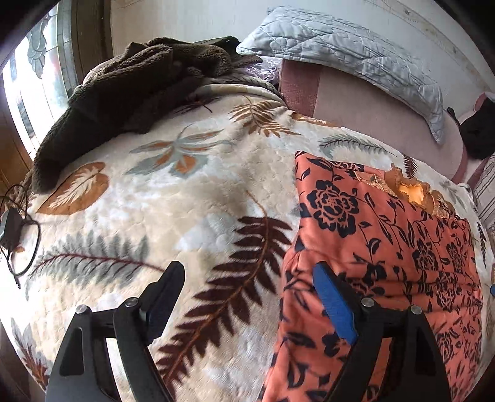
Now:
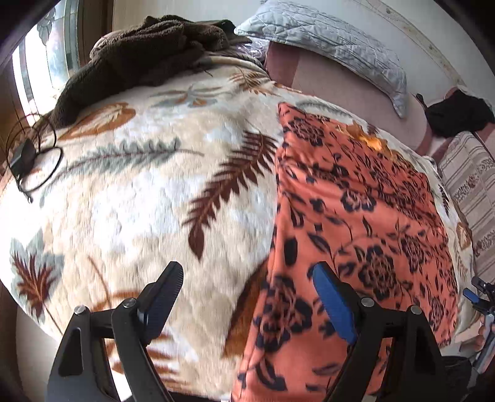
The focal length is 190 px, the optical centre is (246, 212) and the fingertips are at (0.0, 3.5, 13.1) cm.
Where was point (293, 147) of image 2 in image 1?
[310, 250]
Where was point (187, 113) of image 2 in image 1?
[163, 192]
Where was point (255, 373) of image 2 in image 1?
out of view
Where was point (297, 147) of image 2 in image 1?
[317, 250]
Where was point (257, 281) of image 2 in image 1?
out of view
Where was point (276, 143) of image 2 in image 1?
[288, 232]
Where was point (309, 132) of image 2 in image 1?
[337, 210]
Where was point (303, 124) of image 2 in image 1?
[329, 194]
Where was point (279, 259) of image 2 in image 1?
out of view
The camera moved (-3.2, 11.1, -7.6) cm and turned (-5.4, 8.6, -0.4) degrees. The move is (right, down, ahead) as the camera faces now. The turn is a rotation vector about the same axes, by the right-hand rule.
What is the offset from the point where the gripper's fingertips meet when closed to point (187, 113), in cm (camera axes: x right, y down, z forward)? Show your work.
Match in image 1: (163, 192)
Lens distortion: large, but it mostly cancels out here
Without the rotation = (163, 192) rotated by (5.4, -8.6, 0.4) degrees = (125, 170)
Parallax in x = 125 − 187 = -62 px
Pixels from centre = 125 − 246 = -121 px
Depth = (focal length × move right − pixels from centre × move ahead) / parallax = (190 × (-3.2) − (-121) × (-7.6)) / (-62) = (-608 − 919.6) / (-62) = -1527.6 / (-62) = 24.6 cm
Right of the camera ≈ -8.8 cm
Down from the camera ≈ -14.6 cm
Offset = (right, down, depth) − fingertips = (-8.8, -14.6, 24.6) − (0.0, 3.5, 13.1) = (-8.8, -18.1, 11.5) cm
Is that point where the fingertips would close? no
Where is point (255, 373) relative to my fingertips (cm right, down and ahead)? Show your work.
Match in image 1: out of view, so can't triangulate
Depth ≈ 11.0 cm
Right of the camera ≈ 0.7 cm
Down from the camera ≈ 12.8 cm
Offset = (right, down, depth) − fingertips = (0.7, 12.8, 11.0) − (0.0, 3.5, 13.1) = (0.7, 9.3, -2.1) cm
Is that point where the fingertips would close? no
